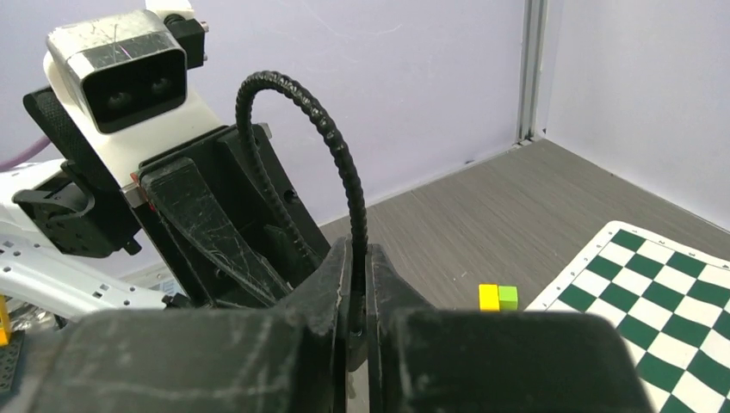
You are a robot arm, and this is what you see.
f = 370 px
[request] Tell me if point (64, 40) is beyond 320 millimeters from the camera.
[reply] No
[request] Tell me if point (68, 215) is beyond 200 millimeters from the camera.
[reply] Yes
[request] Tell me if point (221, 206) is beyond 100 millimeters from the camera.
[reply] Yes
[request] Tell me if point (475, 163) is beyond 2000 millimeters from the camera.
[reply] No
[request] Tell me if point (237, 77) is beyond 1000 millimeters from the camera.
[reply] No
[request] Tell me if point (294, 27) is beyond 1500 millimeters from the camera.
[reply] No
